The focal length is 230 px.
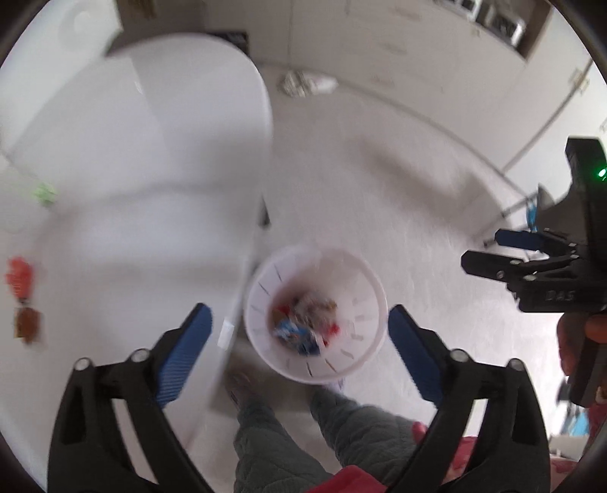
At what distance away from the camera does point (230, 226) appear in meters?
0.196

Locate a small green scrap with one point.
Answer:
(46,192)

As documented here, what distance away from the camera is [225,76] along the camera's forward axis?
0.283m

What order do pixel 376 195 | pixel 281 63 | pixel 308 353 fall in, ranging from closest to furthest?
pixel 308 353, pixel 376 195, pixel 281 63

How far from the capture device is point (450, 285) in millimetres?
983

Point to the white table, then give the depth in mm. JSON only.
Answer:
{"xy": [133, 182], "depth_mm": 206}

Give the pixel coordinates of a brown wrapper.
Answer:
[27,322]

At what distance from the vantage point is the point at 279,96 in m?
1.365

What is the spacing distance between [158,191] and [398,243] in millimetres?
1033

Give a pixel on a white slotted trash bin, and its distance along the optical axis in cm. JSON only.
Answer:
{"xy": [315, 311], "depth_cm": 57.2}

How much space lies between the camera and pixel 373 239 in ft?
3.390

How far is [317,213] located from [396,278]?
18.17 inches

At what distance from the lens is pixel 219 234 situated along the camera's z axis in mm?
192

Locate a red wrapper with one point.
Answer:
(19,277)

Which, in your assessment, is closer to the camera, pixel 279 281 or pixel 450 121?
pixel 279 281

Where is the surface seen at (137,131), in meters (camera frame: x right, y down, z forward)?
(-0.223, -0.161, 0.235)

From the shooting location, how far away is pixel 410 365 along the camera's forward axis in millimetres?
81

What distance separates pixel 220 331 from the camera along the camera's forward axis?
0.541ft

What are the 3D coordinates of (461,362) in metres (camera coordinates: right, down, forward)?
(0.058, 0.041, 0.061)

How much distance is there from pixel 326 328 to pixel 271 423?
0.354 m

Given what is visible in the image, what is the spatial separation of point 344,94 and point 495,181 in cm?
136.2

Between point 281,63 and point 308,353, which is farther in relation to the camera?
point 281,63
